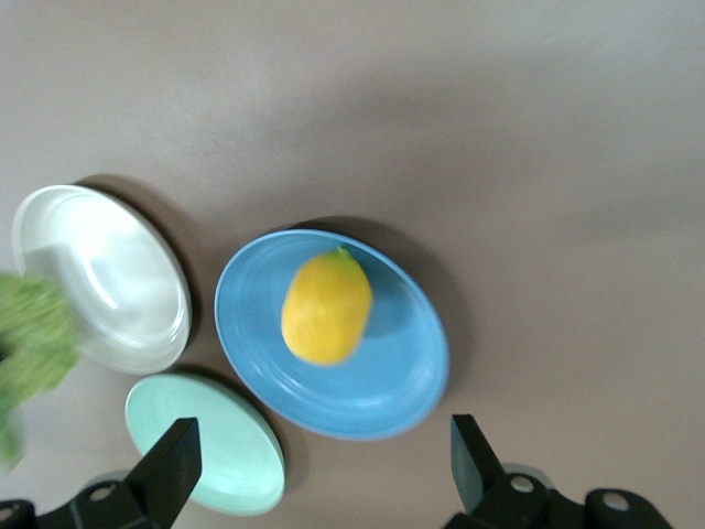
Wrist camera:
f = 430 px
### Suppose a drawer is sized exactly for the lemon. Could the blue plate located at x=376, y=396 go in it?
No

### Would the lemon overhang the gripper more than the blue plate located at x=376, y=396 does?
No

